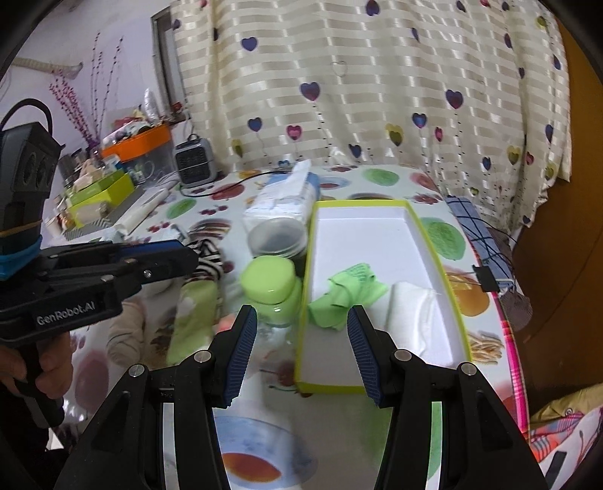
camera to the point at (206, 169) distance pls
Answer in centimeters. approximately 58.3 centimeters
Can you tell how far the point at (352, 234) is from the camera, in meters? approximately 0.344 meters
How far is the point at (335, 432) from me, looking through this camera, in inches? approximately 5.8 inches
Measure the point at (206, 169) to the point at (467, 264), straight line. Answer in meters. approximately 0.642 meters
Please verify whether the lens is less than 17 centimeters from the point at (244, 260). nope
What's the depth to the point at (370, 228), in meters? approximately 0.350 meters
